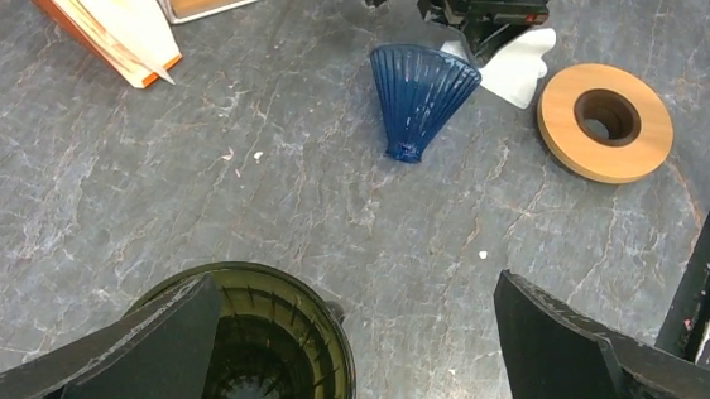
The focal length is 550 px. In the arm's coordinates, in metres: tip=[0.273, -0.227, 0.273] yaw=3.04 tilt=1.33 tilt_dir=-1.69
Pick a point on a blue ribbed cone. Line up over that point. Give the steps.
Blue ribbed cone: pixel (426, 80)
Going straight down, the gripper lands at: (343, 357)
Gap right in the picture: about 0.067 m
Gap up in the picture: about 0.235 m
Picture right, in the arm's axes = (cos(yaw), sin(yaw)) = (cos(3.04), sin(3.04)) = (-0.995, 0.101)
Picture up, in the arm's axes = (-sin(yaw), cos(yaw)) = (-0.101, -0.995)
Move = gap right * picture right + gap up * picture up = 0.067 * (-0.995, 0.101) + 0.235 * (-0.101, -0.995) = (-0.090, -0.227) m
New position = tip + move = (0.273, -0.227) + (-0.090, -0.227) = (0.183, -0.454) m
Distance to move = sqrt((-0.090)^2 + (-0.227)^2) = 0.244 m
Lined up to begin with (within 0.02 m)? 0.244 >= 0.02, so no
